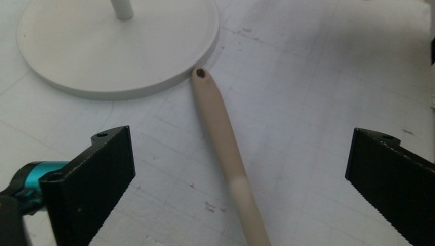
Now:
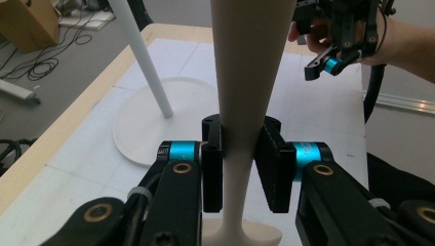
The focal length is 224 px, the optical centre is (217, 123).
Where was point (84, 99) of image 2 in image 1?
out of view
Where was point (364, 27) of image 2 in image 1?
out of view
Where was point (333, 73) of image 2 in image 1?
moved
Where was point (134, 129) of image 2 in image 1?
[60, 27]
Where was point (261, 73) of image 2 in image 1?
moved
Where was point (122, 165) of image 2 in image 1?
[25, 83]
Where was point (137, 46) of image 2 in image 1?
out of view
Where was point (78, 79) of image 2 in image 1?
out of view
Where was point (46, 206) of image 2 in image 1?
out of view
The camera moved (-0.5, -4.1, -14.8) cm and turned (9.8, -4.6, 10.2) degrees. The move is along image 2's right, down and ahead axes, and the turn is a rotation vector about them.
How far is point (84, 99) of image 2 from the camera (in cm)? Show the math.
In image 1: out of view, so can't triangulate
Depth ≈ 49.0 cm
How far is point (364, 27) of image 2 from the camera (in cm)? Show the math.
In image 1: out of view, so can't triangulate
Depth ≈ 23.4 cm
